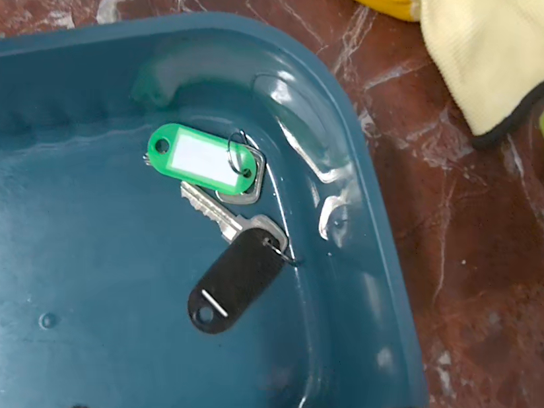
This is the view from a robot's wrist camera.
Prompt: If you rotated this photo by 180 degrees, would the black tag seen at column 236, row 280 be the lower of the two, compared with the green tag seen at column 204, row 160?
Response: No

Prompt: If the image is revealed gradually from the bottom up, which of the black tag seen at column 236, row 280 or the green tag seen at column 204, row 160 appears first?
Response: The black tag

